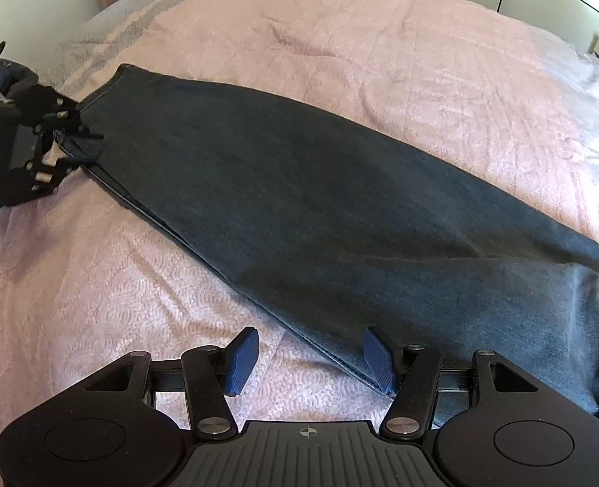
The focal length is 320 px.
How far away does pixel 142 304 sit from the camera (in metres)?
0.194

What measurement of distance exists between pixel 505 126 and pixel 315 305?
32.9cm

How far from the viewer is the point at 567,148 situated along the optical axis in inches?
12.01

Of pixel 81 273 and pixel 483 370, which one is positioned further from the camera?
pixel 81 273

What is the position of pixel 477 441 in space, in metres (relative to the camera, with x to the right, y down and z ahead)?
(0.033, 0.037, 0.044)

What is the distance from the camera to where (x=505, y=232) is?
211mm

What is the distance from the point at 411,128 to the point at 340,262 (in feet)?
0.603

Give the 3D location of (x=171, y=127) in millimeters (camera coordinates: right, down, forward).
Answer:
(-131, -120, 294)

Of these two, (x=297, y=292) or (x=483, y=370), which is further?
(x=297, y=292)

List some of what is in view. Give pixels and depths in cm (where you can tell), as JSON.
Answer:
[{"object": "grey striped cover", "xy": [107, 31]}, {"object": "pink bedspread", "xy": [72, 284], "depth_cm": 19.8}]

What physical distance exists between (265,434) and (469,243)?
0.659 ft

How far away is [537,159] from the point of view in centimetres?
28.6

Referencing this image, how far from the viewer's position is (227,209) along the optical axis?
234mm

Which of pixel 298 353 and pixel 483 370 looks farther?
pixel 298 353

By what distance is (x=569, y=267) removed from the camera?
180mm

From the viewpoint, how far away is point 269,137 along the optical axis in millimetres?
273

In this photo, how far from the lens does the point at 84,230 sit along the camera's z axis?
0.228 m

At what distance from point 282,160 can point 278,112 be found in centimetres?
6.5
